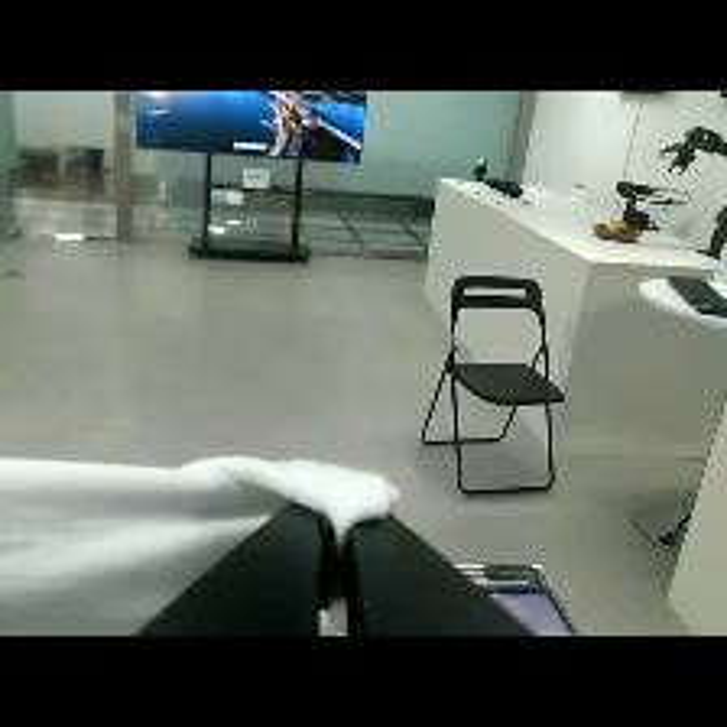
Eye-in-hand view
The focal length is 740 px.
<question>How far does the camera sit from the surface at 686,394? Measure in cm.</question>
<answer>I'd say 250.7 centimetres.</answer>
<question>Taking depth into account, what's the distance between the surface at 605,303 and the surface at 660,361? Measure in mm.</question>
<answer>They're about 297 millimetres apart.</answer>
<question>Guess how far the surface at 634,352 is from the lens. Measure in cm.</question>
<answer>That's 243.2 centimetres.</answer>
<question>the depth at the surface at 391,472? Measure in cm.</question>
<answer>229.0 centimetres or so.</answer>
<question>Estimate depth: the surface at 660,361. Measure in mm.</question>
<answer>2452 millimetres, roughly.</answer>
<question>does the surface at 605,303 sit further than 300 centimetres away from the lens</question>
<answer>No</answer>
